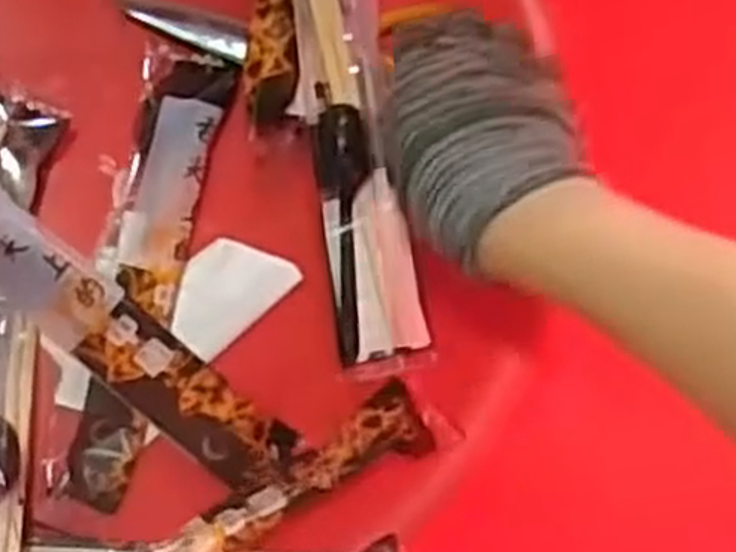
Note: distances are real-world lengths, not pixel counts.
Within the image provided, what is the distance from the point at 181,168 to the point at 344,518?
19.2 cm

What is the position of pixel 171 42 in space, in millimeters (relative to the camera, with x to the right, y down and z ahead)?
(-98, -116, 558)

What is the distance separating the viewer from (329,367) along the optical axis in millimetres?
565

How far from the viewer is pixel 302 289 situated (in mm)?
565

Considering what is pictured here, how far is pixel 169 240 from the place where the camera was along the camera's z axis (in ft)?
1.78

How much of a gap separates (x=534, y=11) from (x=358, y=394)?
8.31 inches

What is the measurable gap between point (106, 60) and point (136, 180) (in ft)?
0.21

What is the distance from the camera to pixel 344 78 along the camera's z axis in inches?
22.13

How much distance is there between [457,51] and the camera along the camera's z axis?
494 millimetres

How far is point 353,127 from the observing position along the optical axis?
56.3 centimetres

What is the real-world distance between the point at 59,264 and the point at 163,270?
2.33 inches

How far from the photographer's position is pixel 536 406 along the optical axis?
56.9cm

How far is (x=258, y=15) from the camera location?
0.56 metres

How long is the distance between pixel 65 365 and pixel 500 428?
0.21 meters

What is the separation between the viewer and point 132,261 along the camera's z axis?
1.757 ft

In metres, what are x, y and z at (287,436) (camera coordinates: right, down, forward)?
(-0.040, 0.079, 0.557)

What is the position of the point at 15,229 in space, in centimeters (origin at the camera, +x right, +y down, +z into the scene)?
(-15.7, -2.2, 49.1)

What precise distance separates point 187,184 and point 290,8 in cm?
9.8
